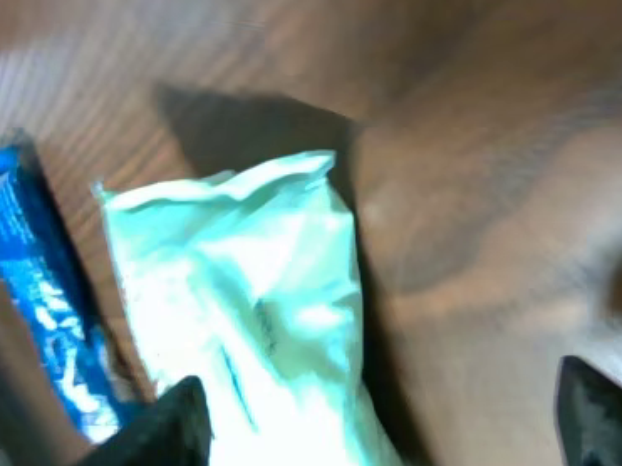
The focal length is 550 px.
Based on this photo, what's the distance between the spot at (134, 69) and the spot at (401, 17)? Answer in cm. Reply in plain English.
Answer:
The vector from the spot at (134, 69) to the spot at (401, 17) has a length of 10.8 centimetres.
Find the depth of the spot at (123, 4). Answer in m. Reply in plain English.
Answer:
The camera is separated from the spot at (123, 4) by 0.171 metres.
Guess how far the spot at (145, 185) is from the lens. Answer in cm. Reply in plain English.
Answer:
In this image, the depth of the spot at (145, 185) is roughly 21.1 centimetres.
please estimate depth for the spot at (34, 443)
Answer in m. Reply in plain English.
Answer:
In camera coordinates, the spot at (34, 443) has a depth of 0.657 metres.
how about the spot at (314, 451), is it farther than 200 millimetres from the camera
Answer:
No
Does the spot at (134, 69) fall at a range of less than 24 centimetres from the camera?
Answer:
Yes
